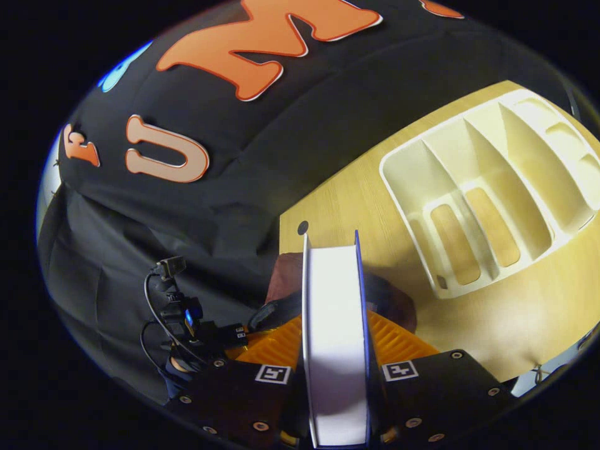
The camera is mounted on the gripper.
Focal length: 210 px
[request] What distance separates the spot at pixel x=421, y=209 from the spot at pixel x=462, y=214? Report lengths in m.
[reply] roughly 0.096 m
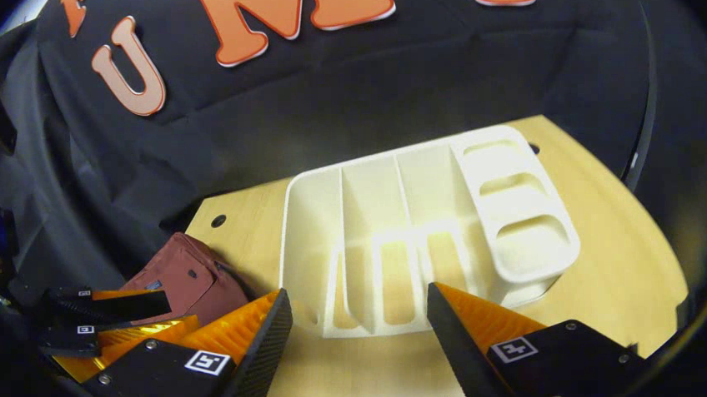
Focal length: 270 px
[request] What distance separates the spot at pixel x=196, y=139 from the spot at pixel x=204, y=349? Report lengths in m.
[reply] roughly 0.670 m
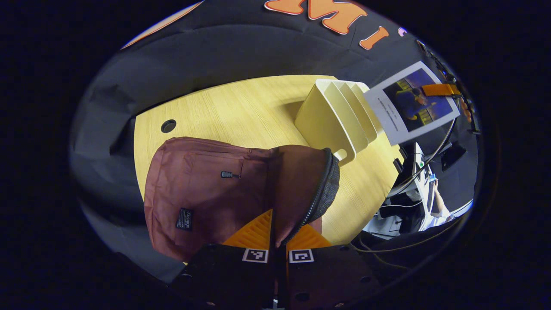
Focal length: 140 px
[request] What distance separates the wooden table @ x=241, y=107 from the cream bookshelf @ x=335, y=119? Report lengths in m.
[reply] roughly 0.288 m
